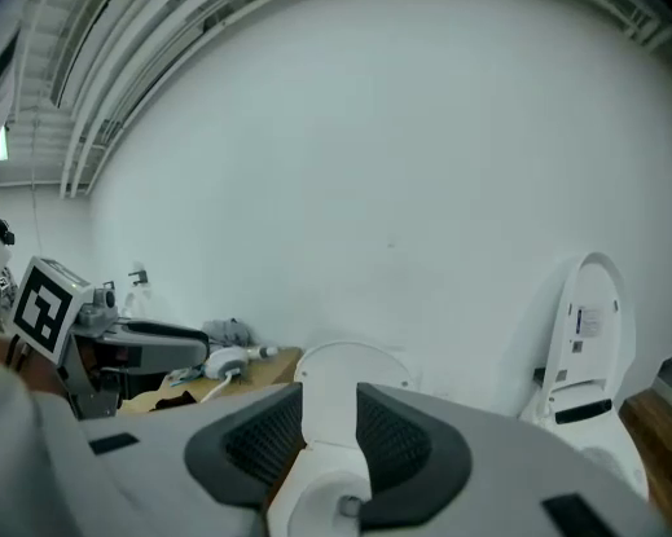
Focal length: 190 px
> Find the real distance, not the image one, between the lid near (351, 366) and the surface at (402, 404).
44.3 cm
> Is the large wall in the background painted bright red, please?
No, it's white.
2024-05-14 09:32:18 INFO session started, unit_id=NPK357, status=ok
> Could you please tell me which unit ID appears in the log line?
NPK357
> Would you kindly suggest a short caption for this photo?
Gripper facing a white toilet
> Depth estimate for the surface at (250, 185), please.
75.1 cm
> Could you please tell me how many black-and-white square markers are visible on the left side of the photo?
There is one black-and-white square marker.
